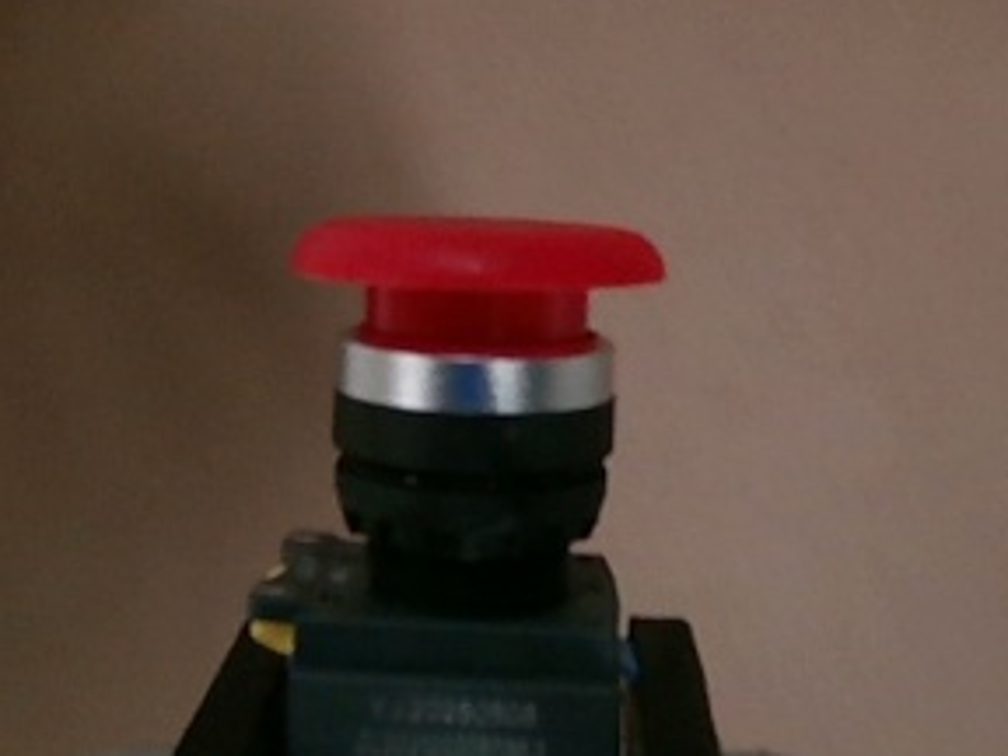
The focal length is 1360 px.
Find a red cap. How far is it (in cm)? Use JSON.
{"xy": [460, 288], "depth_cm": 13.7}
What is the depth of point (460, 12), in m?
0.356
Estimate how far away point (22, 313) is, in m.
0.349
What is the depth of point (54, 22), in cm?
35.0
